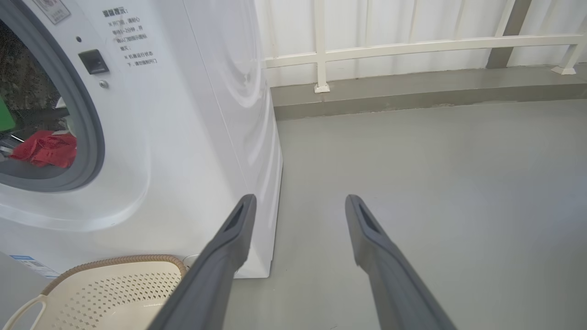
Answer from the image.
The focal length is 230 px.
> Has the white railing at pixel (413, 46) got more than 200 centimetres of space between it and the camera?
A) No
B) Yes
A)
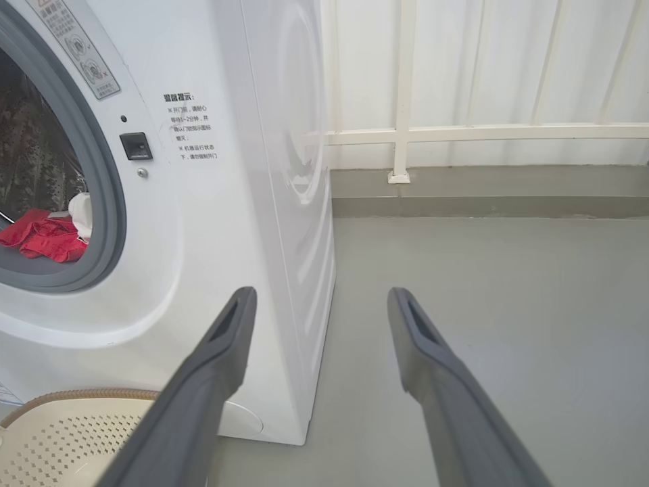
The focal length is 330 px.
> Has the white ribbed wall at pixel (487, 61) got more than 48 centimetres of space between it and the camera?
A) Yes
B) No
A)
